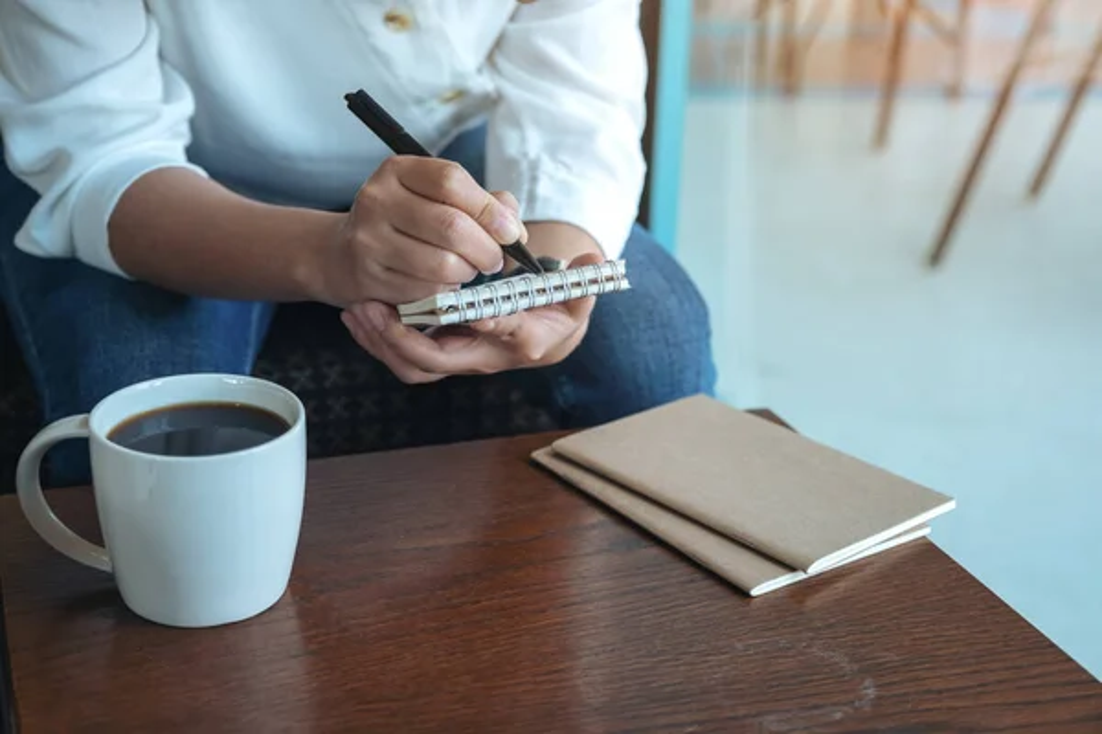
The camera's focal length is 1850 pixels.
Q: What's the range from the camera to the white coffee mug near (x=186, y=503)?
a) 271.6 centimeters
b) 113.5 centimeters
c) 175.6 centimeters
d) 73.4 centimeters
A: d)
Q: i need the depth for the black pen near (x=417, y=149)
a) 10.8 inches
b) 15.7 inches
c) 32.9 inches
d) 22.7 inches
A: c)
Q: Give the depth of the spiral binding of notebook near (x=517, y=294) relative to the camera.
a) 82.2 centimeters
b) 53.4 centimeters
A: a)
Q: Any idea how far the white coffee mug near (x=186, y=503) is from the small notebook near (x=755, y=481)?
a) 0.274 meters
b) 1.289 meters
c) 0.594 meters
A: a)
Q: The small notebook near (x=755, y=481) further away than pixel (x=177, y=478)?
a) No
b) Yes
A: b)
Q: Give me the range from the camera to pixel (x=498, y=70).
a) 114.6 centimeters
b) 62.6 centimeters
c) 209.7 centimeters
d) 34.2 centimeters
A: a)
